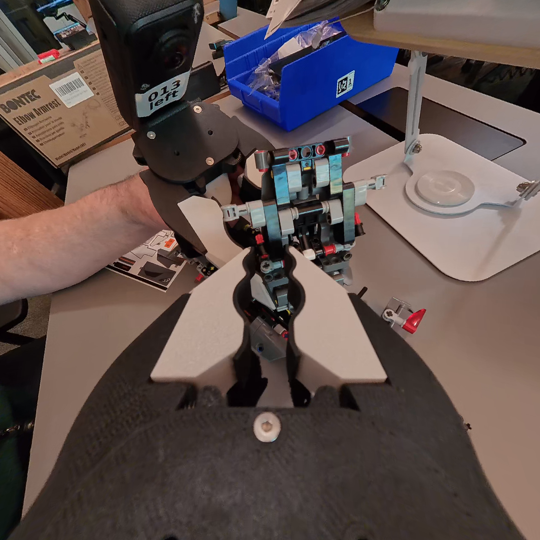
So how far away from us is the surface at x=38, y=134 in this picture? 47.1 centimetres.
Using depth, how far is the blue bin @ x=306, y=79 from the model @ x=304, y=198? 35.7 centimetres.
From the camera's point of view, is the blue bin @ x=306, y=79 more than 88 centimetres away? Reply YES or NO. NO.
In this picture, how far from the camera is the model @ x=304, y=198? 14.2 centimetres.
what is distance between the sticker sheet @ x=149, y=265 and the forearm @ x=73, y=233 9.1 centimetres.
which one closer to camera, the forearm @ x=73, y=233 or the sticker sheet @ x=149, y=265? The forearm.
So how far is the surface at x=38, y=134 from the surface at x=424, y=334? 75.9 centimetres.
